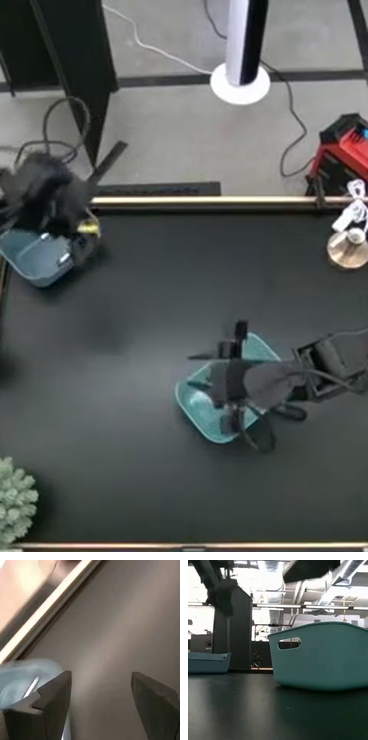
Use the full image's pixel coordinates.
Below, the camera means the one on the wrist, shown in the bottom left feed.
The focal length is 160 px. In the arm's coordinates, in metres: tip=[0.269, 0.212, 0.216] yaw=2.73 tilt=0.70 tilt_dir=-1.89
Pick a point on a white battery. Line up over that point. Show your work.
White battery: at (31, 686)
Going straight down, the gripper lands at: (102, 699)
Offset right in the image ≈ -0.136 m
Offset up in the image ≈ 0.024 m
Image right, in the arm's axes = (cos(yaw), sin(yaw)) = (cos(2.73), sin(2.73)) = (-0.916, 0.400)
Image up, in the arm's axes = (-sin(yaw), cos(yaw)) = (-0.400, -0.916)
Move = offset right × image right + offset up × image up = -0.136 × (-0.916, 0.400) + 0.024 × (-0.400, -0.916) = (0.115, -0.076) m
Target = tip + move = (0.269, 0.212) + (0.115, -0.076) = (0.384, 0.136) m
Length of the move = √(0.115² + (-0.076)²) = 0.138 m
Lined up before moving (within 0.02 m)? 0.138 ≥ 0.02, so no
